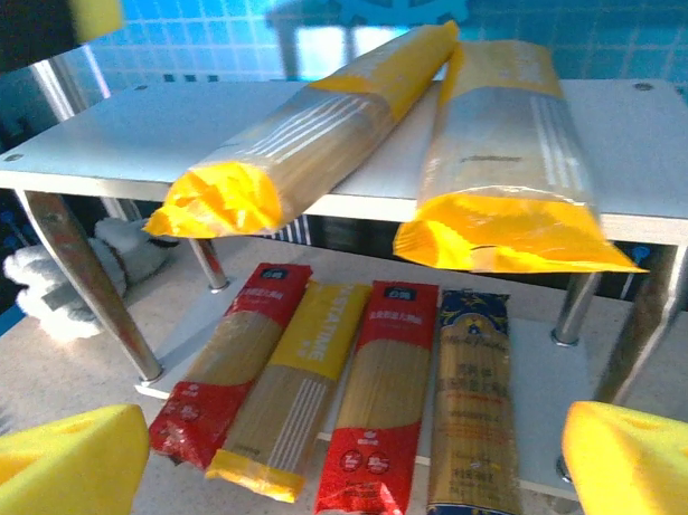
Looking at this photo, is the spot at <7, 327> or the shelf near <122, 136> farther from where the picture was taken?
I'd go with the spot at <7, 327>.

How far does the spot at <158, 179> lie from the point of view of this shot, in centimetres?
Somewhere near 29.0 cm.

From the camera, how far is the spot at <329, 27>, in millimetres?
It's 553 mm away.

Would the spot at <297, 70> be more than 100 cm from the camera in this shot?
No.

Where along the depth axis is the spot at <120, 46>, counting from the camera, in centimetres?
Its depth is about 69.0 cm.

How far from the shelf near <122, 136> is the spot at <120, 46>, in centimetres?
44.3 cm

